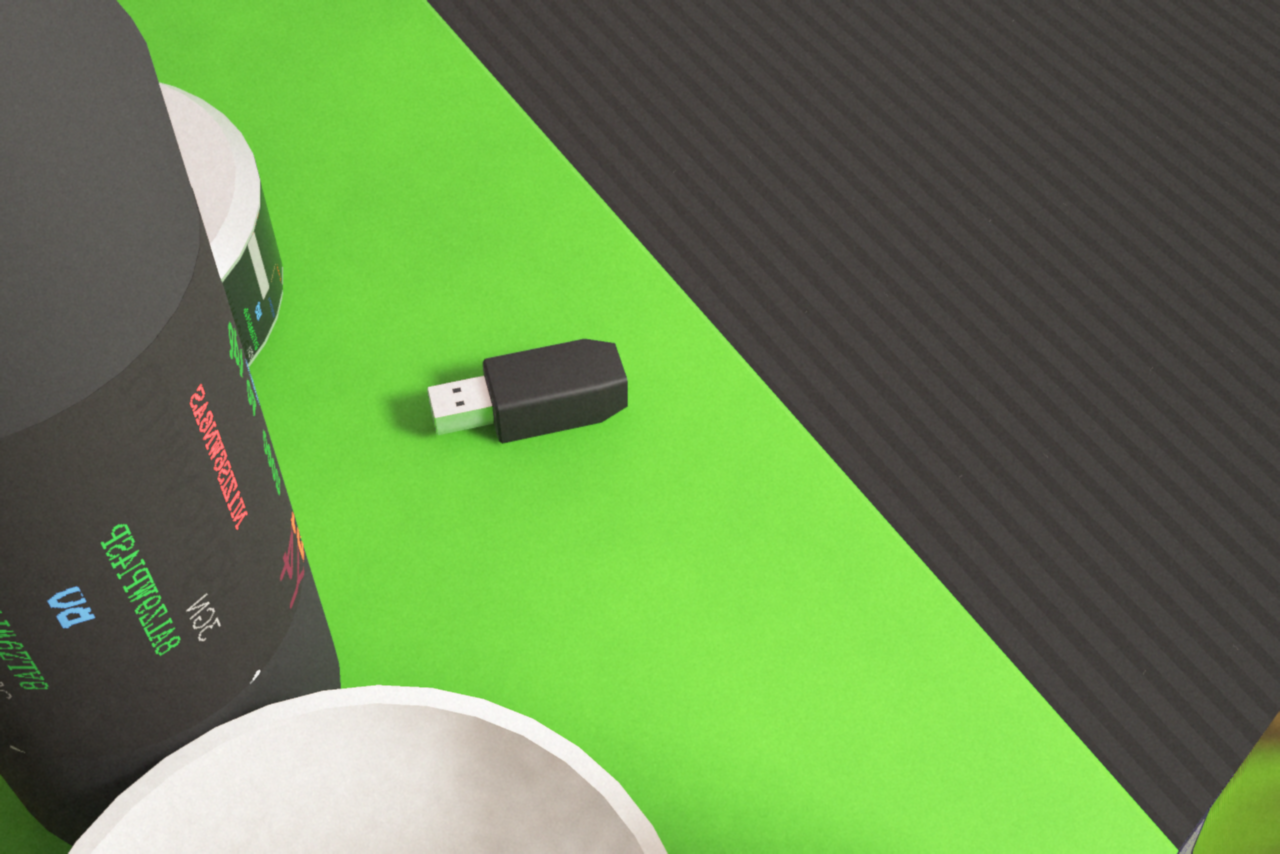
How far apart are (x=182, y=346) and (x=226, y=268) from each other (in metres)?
0.12

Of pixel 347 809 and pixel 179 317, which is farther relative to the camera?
pixel 347 809

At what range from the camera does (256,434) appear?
21.8 centimetres

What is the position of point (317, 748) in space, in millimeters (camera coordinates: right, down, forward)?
(-51, 51, 244)

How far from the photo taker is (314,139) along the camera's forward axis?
0.37 metres

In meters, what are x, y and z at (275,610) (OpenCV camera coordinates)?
(-0.056, 0.028, 0.236)

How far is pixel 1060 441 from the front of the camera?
4.133 feet

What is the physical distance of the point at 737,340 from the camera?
4.347 ft

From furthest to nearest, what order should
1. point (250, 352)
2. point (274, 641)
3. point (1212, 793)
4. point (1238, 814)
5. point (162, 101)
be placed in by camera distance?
point (1212, 793)
point (250, 352)
point (274, 641)
point (162, 101)
point (1238, 814)

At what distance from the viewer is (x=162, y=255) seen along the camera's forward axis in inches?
6.99

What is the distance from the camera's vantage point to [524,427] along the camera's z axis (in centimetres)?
31.2

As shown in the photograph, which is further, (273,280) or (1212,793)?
(1212,793)

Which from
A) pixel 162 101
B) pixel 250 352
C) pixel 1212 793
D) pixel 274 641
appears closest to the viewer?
pixel 162 101

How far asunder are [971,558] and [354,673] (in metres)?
0.96

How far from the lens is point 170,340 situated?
0.603 ft

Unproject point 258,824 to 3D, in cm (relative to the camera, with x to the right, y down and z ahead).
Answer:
(-6.1, 6.3, 24.6)

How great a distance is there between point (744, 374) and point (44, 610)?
0.17m

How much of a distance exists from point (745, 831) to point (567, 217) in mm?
152

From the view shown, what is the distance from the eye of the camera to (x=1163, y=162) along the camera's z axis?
1461 millimetres

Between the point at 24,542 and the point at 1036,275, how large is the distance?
1.27m

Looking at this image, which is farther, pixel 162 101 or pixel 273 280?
pixel 273 280

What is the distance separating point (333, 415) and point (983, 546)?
94.3 cm

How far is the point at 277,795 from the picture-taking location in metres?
0.25
